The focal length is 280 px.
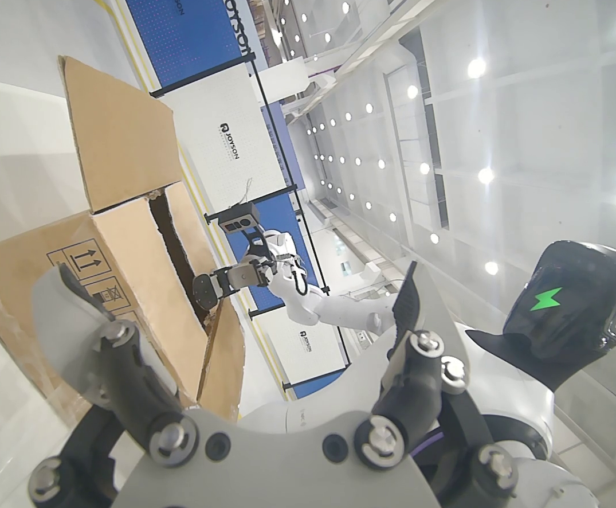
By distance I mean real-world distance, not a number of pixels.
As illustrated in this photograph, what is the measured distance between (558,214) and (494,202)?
3.278 ft

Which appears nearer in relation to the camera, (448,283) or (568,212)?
(568,212)

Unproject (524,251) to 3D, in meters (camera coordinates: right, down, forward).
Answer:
(3.771, -0.046, 5.025)

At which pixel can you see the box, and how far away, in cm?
(117, 268), 21.3 cm

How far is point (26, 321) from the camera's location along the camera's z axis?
0.726 ft

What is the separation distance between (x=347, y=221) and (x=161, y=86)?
622.8cm

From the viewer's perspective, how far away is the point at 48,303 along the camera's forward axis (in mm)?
71

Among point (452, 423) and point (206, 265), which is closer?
point (452, 423)

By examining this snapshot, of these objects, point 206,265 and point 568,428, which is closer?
point 206,265

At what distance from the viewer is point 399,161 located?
641.5 centimetres

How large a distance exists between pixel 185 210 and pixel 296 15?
8108 millimetres

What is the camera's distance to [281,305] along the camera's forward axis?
3.69 metres

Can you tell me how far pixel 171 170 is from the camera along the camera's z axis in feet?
1.36

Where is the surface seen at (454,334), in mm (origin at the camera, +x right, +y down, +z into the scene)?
(48, 27, 95)

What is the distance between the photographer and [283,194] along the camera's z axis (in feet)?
10.28

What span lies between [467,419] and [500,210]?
20.236 feet

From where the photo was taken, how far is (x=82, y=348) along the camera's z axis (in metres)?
0.07

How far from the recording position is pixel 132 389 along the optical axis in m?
0.06
